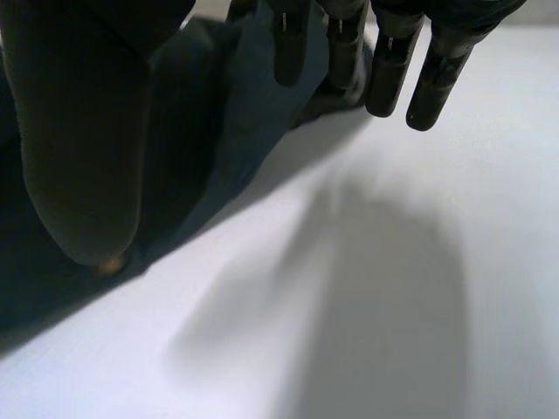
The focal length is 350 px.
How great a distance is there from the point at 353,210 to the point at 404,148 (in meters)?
0.08

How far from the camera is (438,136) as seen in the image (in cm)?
26.9

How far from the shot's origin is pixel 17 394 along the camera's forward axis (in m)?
0.15

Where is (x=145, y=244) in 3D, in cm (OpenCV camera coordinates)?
(-7.5, 2.2, 19.7)

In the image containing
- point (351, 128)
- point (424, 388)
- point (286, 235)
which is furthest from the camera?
point (351, 128)

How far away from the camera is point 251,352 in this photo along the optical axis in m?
0.15

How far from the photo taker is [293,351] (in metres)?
0.15

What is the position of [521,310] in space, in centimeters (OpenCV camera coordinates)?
(11.4, 4.8, 15.8)

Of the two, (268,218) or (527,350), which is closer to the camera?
(527,350)

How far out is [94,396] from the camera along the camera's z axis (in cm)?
14.3

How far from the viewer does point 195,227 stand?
0.21m

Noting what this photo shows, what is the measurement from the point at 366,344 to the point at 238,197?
118 millimetres

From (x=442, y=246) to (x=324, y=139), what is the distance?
12.7 centimetres

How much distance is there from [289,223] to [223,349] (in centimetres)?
8.1

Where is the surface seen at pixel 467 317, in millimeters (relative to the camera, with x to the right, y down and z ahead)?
(88, 51, 156)

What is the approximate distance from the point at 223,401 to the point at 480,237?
15.6 cm

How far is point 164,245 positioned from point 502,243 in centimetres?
18.7

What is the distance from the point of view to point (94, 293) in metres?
0.18

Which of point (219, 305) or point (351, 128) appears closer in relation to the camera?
point (219, 305)

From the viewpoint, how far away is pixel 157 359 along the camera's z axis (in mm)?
151

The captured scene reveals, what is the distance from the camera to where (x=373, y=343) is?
0.489ft

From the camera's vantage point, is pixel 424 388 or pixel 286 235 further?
pixel 286 235

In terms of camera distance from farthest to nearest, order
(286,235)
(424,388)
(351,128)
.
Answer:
(351,128)
(286,235)
(424,388)
